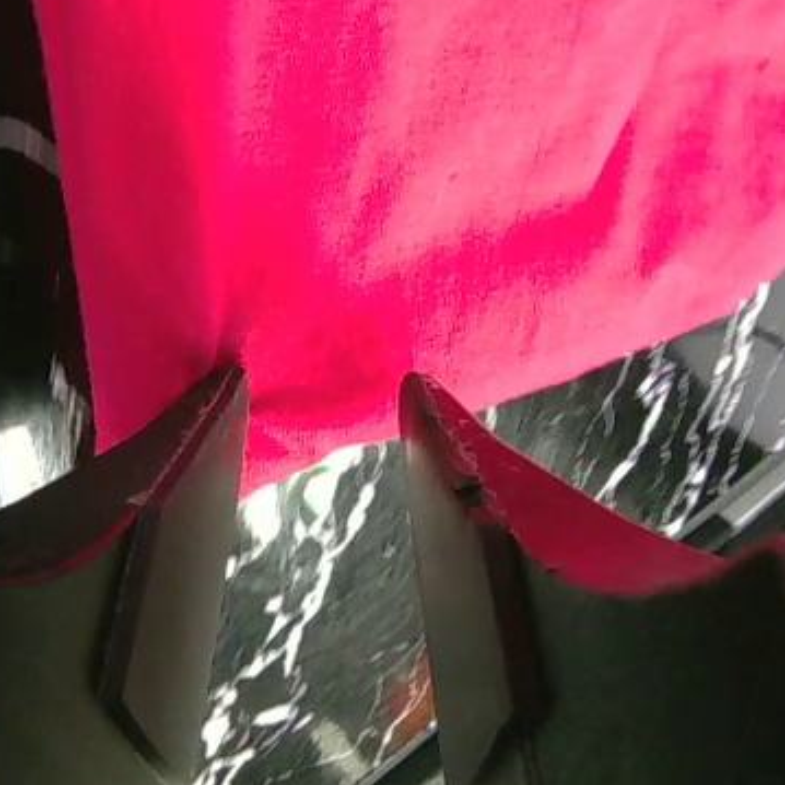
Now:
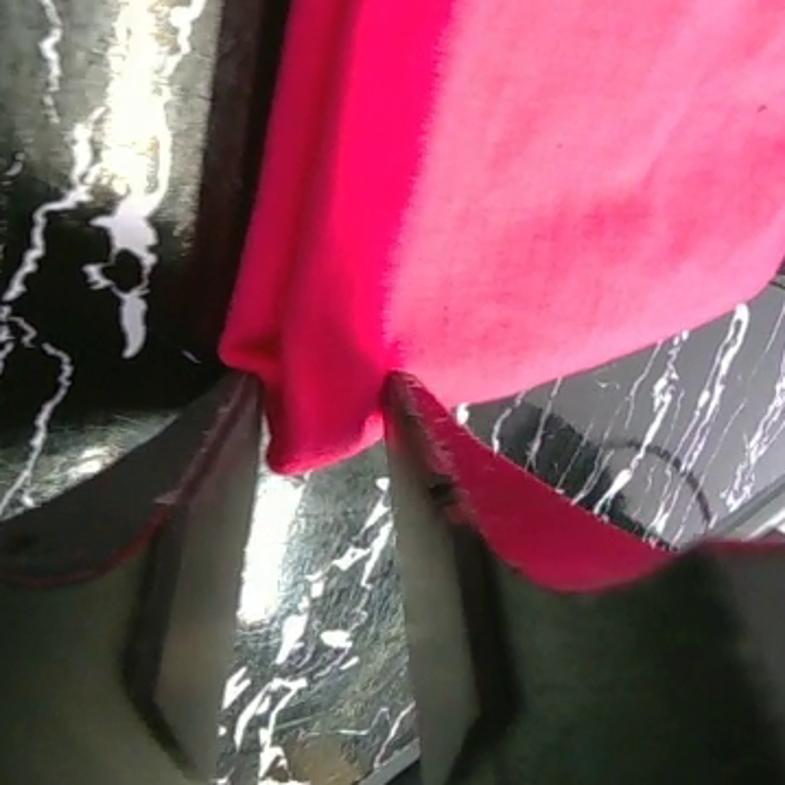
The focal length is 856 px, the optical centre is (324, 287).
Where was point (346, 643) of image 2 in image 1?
[289, 713]
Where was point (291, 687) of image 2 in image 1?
[236, 761]
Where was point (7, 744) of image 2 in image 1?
on the gripper
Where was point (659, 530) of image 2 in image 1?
[697, 481]
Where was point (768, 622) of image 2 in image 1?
on the gripper
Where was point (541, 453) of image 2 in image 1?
hidden
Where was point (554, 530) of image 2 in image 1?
on the gripper
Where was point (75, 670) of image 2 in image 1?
on the gripper
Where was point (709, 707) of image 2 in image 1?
on the gripper
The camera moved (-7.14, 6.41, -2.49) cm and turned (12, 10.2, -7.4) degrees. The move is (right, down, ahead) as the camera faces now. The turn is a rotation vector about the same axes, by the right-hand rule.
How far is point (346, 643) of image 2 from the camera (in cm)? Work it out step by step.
In image 1: (289, 713)
Lens distortion: small
Without the rotation = (289, 713) rotated by (-12, -10.2, 7.4) degrees = (38, 965)
Disparity in y = 965 - 643 = 322 px
Pixels from centre = 965 - 287 = 678 px
Depth = (focal length * move down - pixels from centre * move ahead) / disparity = (856 * 6.41 - 678 * (-2.49)) / 322 = (5486.96 - (-1688.22)) / 322 = 7175.18 / 322 = 22.3 cm
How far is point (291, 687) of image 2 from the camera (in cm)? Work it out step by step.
In image 1: (236, 761)
Lens distortion: small
Without the rotation = (236, 761) rotated by (-12, -10.2, 7.4) degrees = (-38, 1031)
Disparity in y = 1031 - 687 = 344 px
Pixels from centre = 1031 - 287 = 744 px
Depth = (focal length * move down - pixels from centre * move ahead) / disparity = (856 * 6.41 - 744 * (-2.49)) / 344 = (5486.96 - (-1852.56)) / 344 = 7339.52 / 344 = 21.3 cm
